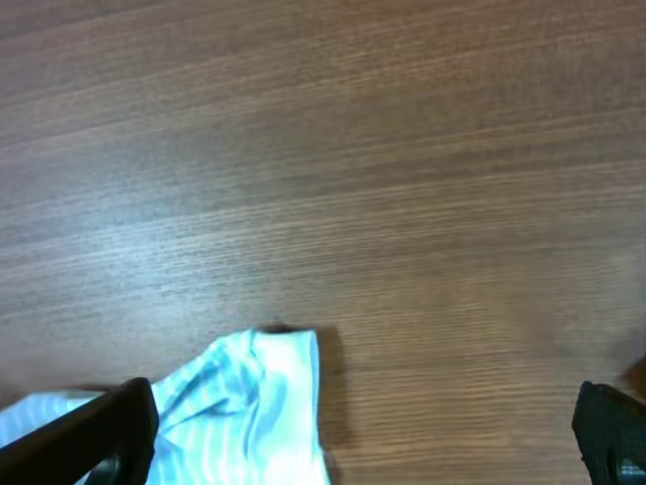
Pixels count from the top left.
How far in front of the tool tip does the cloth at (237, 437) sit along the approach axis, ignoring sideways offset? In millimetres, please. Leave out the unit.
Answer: 103
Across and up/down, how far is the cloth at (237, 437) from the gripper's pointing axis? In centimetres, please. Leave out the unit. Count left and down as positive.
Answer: [+8, +13]
